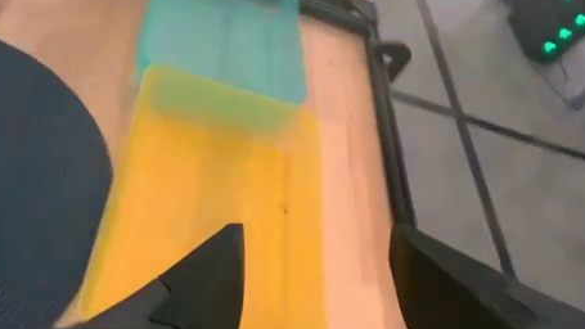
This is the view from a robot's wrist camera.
(1) Is pixel column 116, row 31 further away from the camera than pixel column 1, row 311? Yes or no?
Solution: Yes.
(2) Report the depth value at pixel column 306, row 229. (in m) A rough figure will do.
Solution: 0.41
(3) Can you estimate how far pixel column 1, row 311 is from pixel column 284, row 143, in m? A rough figure will do.
Solution: 0.32
(4) Give me the depth of pixel column 503, row 99. (in m) A rough figure will do.
Solution: 2.71
(5) From the camera's point of view, which is nearer: pixel column 102, row 296 or pixel column 390, row 14?
Solution: pixel column 102, row 296
(6) Estimate how far from the lens pixel column 284, row 143 is. (in m) A rough figure will do.
Solution: 0.49
(7) How much distance lies between pixel column 116, row 31 and pixel column 102, row 296, point to point, in m? A rough figure will do.
Solution: 0.32
(8) Next, the distance between pixel column 306, row 229 and pixel column 390, row 14. (in m) A rough figure will do.
Solution: 2.58
